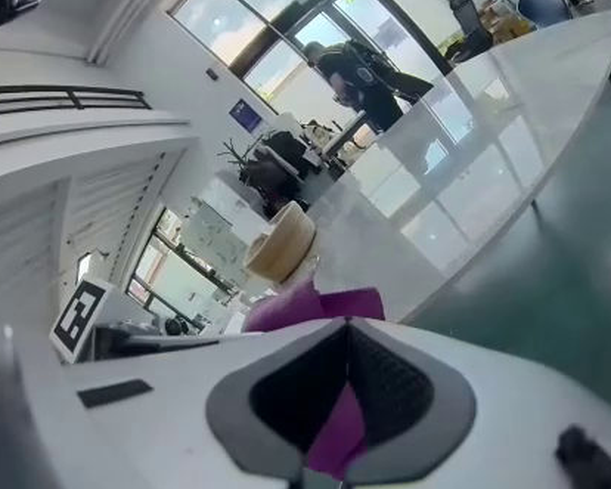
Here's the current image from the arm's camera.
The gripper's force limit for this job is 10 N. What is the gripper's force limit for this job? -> 10 N
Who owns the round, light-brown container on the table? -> The photo can't show who owns it, so I can't tell.
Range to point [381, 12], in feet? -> 7.2
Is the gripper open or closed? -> The gripper's fingers look closed at the tips, pinching some cloth.
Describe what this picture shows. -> A tilted wrist-camera view shows a gripper with purple cloth at a shiny white table, with a round light-brown container on it and a person in dark clothes near large windows in the background.
